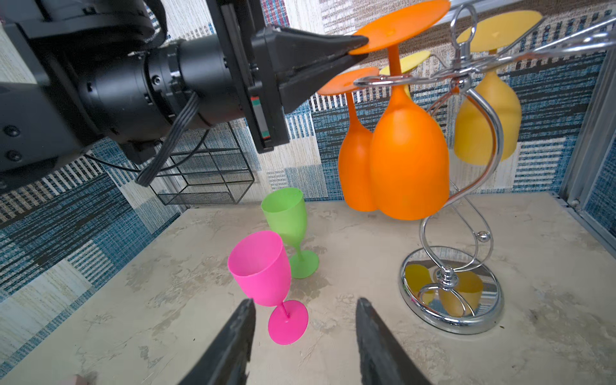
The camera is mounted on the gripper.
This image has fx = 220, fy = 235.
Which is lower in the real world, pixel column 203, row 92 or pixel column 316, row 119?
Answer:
Pixel column 316, row 119
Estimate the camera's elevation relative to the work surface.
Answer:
0.373 m
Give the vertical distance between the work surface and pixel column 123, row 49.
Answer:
0.410 m
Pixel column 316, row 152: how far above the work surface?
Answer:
0.138 m
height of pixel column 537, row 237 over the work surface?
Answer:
0.000 m
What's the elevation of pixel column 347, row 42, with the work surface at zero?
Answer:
0.373 m
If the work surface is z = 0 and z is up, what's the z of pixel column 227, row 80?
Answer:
0.373 m
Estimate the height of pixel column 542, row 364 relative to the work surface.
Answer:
0.000 m
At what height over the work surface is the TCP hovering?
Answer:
0.284 m
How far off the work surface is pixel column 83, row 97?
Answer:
0.388 m
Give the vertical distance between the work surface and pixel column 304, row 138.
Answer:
0.185 m
